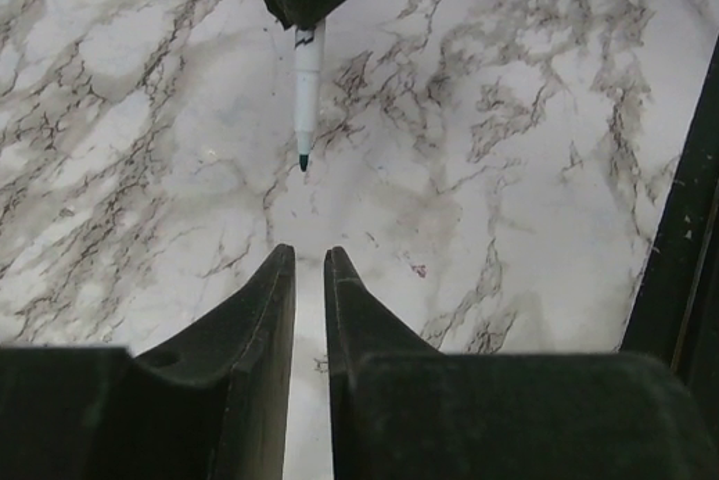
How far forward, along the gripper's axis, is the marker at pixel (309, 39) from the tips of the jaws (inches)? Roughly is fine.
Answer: 3 inches.
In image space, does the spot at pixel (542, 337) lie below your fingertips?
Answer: Yep.
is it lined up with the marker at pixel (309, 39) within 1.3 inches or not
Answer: Yep
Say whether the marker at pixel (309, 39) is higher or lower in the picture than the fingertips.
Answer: Higher.
